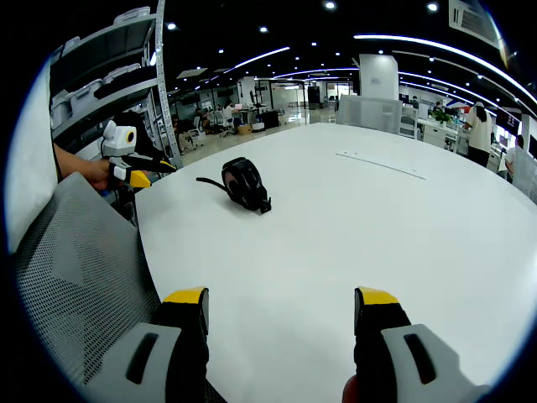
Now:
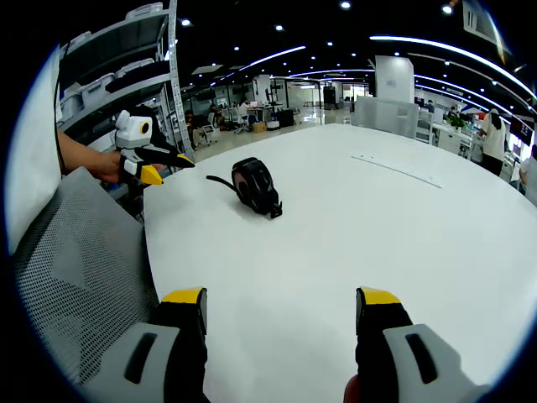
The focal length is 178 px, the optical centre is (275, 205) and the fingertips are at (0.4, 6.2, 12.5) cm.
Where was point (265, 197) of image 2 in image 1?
[254, 194]
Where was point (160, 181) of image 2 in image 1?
[149, 185]
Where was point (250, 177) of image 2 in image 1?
[240, 175]
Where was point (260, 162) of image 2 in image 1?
[249, 161]
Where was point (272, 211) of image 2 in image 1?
[262, 207]
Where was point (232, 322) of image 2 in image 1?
[232, 322]
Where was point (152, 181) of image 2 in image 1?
[142, 185]
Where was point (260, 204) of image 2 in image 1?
[250, 200]
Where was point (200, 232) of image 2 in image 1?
[194, 230]
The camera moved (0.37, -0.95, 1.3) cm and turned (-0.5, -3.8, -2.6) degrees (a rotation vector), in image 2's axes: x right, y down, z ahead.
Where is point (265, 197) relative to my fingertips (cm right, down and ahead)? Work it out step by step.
Same point in image 1: (254, 194)
Lens distortion: small
With the camera's turn undone = (254, 194) rotated by (0.5, 3.8, 2.6) degrees = (266, 192)
Shift in y = 192 - 197 = -5 px, too small to triangulate
Depth: about 29.0 cm
Right of the camera = (x - centre x) * depth / focal length = (265 - 275) * 29.0 / 178 = -1.6 cm
Down from the camera = (y - centre y) * depth / focal length = (197 - 205) * 29.0 / 178 = -1.3 cm
From the fingertips = (right, down, depth) - fingertips = (-1.6, -1.3, 29.0) - (0.4, 6.2, 12.5) = (-2.0, -7.5, 16.5) cm
Is that point where the fingertips would close? no
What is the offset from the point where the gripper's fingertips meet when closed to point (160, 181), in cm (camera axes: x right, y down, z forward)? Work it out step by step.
Same point in image 1: (149, 185)
Lens distortion: too large to triangulate
Depth: about 24.5 cm
Right of the camera: about -18.8 cm
Down from the camera: about -3.9 cm
From the fingertips = (right, down, depth) - fingertips = (-18.8, -3.9, 24.5) - (0.4, 6.2, 12.5) = (-19.2, -10.1, 12.0) cm
Is that point where the fingertips would close? no
